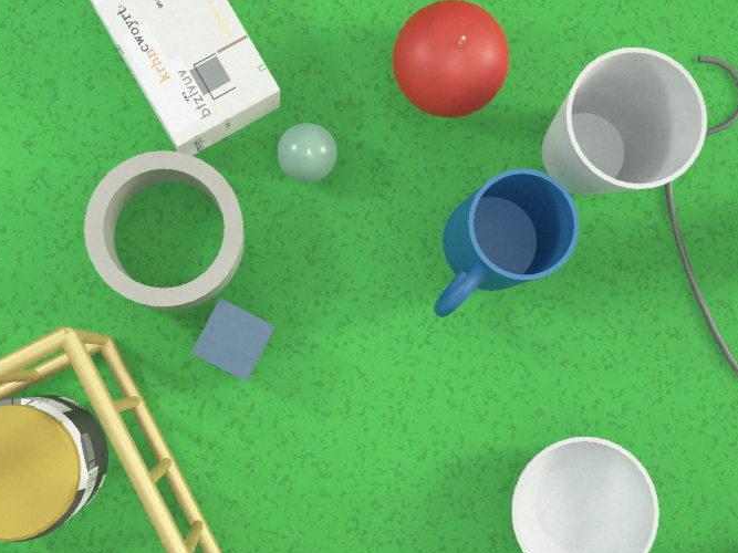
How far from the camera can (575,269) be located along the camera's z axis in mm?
722

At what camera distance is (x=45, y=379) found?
67.9cm

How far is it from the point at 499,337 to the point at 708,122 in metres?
0.22

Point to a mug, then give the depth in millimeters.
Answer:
(508, 233), 715 millimeters

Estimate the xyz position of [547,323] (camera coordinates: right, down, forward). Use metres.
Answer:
(0.123, 0.032, 0.716)

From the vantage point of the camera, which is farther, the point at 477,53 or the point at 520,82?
the point at 520,82

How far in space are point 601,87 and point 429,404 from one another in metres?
0.24

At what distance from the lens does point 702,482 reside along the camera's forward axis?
28.26 inches

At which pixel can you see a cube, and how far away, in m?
(232, 340), 0.655 m

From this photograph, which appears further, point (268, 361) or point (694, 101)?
point (268, 361)

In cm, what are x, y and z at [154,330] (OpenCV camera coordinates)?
(-14.4, 3.6, 68.9)

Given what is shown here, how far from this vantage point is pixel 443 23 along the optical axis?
656 mm

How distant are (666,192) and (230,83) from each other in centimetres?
31.2

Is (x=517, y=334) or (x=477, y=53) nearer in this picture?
(x=477, y=53)

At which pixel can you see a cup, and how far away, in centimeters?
(625,124), 71.6 centimeters

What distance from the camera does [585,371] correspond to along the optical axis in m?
0.72

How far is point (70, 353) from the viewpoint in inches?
21.55

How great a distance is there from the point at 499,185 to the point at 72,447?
30.8 centimetres

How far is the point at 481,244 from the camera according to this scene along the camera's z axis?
2.337 ft

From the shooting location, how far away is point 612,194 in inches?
28.70
